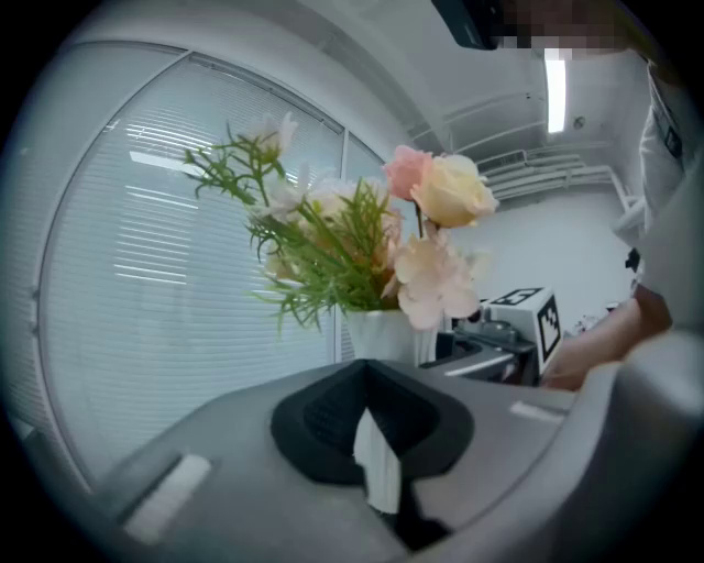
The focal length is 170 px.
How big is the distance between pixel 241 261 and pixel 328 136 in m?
0.921

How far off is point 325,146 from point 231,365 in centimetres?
115.1

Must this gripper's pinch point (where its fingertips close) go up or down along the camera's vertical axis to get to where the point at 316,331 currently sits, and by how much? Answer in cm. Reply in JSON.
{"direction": "down", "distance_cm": 16.9}

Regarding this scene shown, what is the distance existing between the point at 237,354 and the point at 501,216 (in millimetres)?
3419

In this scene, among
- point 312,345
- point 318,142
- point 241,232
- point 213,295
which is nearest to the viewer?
point 213,295

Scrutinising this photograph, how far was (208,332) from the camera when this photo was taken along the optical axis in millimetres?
394

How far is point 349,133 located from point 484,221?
8.236 ft

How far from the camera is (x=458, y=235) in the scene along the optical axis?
98.27 inches

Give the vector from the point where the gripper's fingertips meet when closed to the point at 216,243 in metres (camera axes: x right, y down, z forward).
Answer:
(-0.466, -0.170, 0.327)

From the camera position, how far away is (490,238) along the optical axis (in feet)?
7.167

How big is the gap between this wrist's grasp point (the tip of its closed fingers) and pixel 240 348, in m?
0.553

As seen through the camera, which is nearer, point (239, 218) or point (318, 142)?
point (239, 218)

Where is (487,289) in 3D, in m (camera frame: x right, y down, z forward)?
(2.009, 0.162, 2.160)

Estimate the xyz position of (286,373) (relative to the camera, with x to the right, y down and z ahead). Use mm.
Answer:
(-270, 361, 556)

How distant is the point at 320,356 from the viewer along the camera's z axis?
2.204 ft

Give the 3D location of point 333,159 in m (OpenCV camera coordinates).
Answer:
(-0.138, -0.706, 0.848)

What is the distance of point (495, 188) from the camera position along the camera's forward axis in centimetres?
179.0

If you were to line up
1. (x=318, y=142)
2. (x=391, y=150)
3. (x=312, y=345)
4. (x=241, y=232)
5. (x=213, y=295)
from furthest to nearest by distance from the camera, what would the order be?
(x=391, y=150) → (x=318, y=142) → (x=312, y=345) → (x=241, y=232) → (x=213, y=295)

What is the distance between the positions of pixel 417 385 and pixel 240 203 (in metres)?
0.701

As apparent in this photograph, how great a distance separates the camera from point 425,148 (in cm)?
206.4

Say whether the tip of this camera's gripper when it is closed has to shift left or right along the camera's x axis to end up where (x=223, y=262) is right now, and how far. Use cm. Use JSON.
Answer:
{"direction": "left", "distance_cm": 44.1}

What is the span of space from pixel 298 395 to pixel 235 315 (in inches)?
21.60

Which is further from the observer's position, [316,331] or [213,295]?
[316,331]

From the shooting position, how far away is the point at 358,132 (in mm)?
1044

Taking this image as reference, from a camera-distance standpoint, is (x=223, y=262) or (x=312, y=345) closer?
(x=223, y=262)

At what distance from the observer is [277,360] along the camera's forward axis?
0.541 m

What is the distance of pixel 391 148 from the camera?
139.5 centimetres
